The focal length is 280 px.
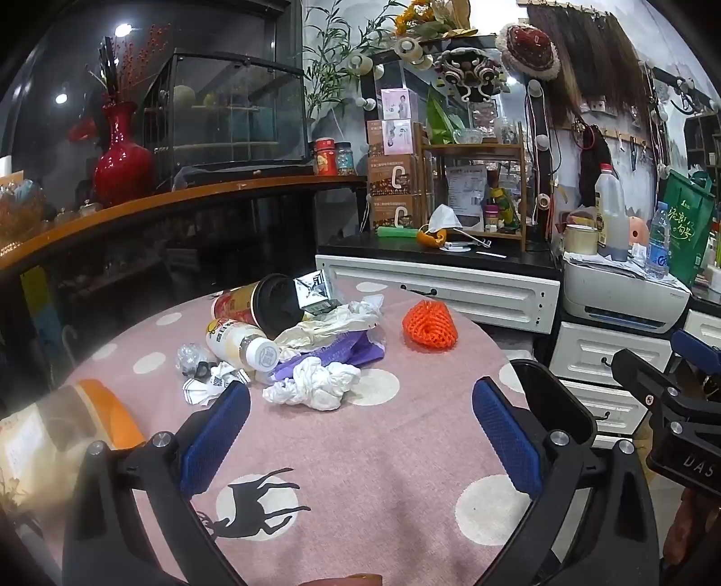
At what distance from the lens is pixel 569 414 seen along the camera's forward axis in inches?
16.76

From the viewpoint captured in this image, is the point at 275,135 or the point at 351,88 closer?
the point at 275,135

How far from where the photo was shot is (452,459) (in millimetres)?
206

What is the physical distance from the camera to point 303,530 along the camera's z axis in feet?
0.49

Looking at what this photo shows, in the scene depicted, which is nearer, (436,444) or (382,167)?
(436,444)

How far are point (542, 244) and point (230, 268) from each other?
58.92 inches

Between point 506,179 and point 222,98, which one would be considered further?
point 506,179

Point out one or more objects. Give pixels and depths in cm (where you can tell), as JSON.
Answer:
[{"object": "small carton", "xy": [316, 289], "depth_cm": 36.3}, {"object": "orange-topped box", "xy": [63, 428]}, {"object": "red vase", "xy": [122, 158]}, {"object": "purple wrapper", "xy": [347, 354], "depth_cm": 32.5}, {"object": "tipped dark cup", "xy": [275, 304], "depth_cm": 36.4}, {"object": "orange foam net", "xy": [431, 327]}]

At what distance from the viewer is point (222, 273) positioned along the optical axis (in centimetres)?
139.3

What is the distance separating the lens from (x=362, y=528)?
0.15 metres

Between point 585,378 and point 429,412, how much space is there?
671 millimetres

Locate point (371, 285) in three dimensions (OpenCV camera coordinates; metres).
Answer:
(0.021, -0.040, 0.637)

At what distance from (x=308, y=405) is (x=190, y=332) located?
34.1 cm

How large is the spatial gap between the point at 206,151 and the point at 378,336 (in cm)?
76.7

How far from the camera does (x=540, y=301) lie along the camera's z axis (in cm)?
60.5

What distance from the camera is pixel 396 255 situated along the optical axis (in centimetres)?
81.4

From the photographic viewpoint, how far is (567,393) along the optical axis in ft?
1.45

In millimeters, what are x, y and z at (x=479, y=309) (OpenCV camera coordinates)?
(323, 19, 712)
